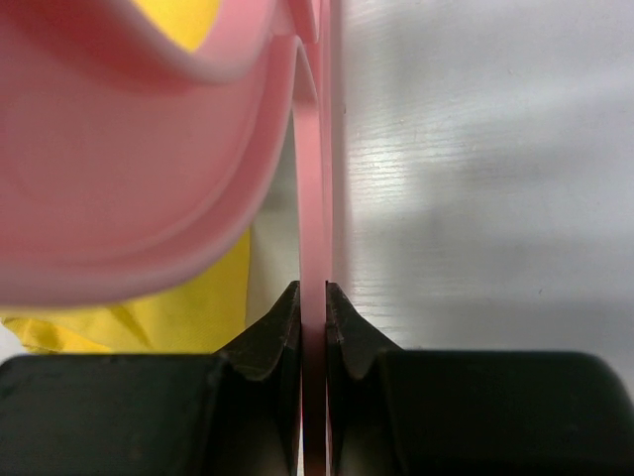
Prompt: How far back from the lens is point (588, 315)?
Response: 16.8 cm

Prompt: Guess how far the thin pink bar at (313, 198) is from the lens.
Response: 10.6 cm

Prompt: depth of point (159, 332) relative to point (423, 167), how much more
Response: 4.0 cm

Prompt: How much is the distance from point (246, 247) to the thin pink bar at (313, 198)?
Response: 12.3 cm

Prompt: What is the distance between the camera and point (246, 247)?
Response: 22.1 cm

